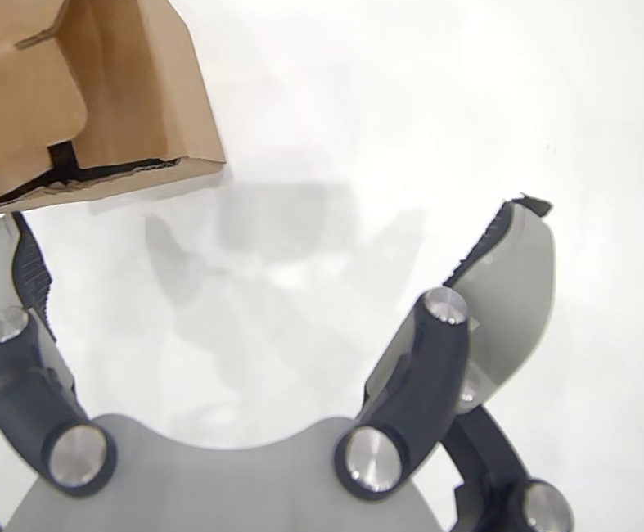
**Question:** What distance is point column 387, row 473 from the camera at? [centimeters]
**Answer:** 6.4 cm

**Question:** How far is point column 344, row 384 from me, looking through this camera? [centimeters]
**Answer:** 22.8 cm

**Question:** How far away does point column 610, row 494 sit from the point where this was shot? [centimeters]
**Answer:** 25.1 cm

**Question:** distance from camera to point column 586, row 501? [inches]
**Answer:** 9.9 in

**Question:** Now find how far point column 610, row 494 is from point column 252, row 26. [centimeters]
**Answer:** 31.6 cm

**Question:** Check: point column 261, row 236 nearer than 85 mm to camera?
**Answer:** no

